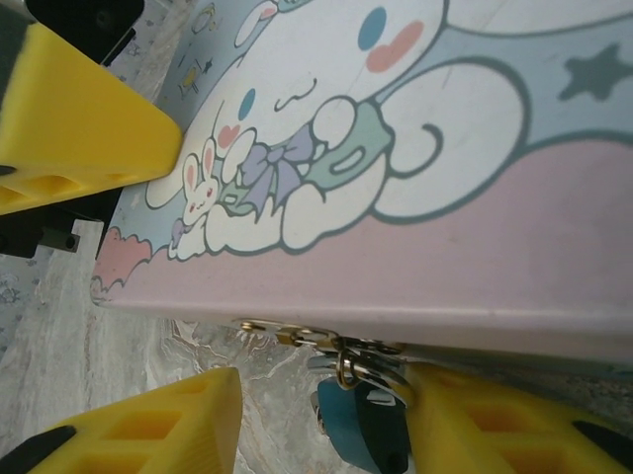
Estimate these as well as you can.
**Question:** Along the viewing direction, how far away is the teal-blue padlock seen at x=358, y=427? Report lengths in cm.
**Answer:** 9.3 cm.

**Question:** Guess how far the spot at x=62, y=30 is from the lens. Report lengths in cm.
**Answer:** 15.4 cm.

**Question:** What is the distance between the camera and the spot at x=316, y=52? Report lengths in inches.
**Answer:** 2.9 in.

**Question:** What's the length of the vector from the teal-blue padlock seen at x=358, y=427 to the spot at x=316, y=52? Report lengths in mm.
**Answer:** 84 mm.

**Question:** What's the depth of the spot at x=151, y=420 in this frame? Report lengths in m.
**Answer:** 0.072 m.

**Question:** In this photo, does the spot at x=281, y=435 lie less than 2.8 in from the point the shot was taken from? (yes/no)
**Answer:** No.

